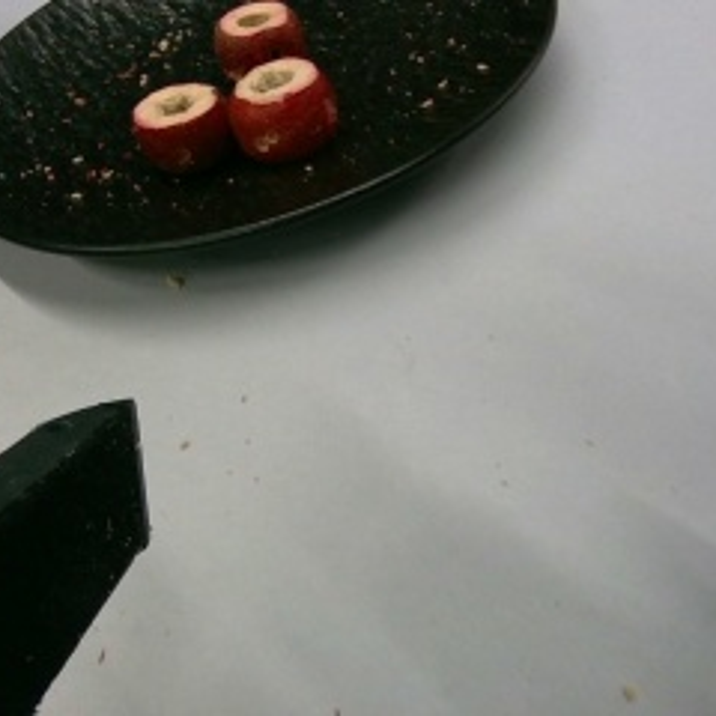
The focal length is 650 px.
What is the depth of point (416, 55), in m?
0.207
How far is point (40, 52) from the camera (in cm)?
24.4
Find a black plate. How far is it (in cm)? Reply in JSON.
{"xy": [428, 61], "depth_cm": 20.2}
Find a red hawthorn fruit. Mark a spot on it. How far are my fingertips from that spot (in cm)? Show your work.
Where the fingertips would meet: at (449, 407), depth ≈ 11.2 cm
Red hawthorn fruit: at (281, 105), depth ≈ 17.4 cm
Ahead = object depth - fingertip depth = 17.4 - 11.2 = 6.2 cm
Right of the fingertips ≈ -4.0 cm
Down from the fingertips ≈ -7.7 cm
Total distance = √(ahead² + right² + down²) = √(6.2² + (-4.0)² + (-7.7)²) = 10.7 cm
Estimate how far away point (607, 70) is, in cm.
20.6
